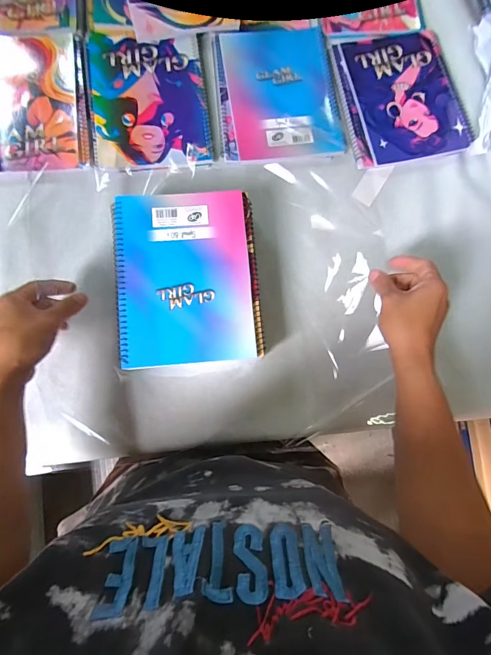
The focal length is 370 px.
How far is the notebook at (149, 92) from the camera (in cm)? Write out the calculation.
Edge pixels: (131, 37), (130, 168)
Actual span ~ 17.5 cm
Span in the image = sqrt((131 - 130)**2 + (168 - 37)**2) = 131 px
Depth = focal length * actual span / span in the image = 370 * 17.5 / 131 = 49.4 cm
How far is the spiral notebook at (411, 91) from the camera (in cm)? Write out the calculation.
Edge pixels: (388, 35), (418, 159)
Actual span ~ 18.0 cm
Span in the image = sqrt((418 - 388)**2 + (159 - 35)**2) = 128 px
Depth = focal length * actual span / span in the image = 370 * 18.0 / 128 = 52.0 cm
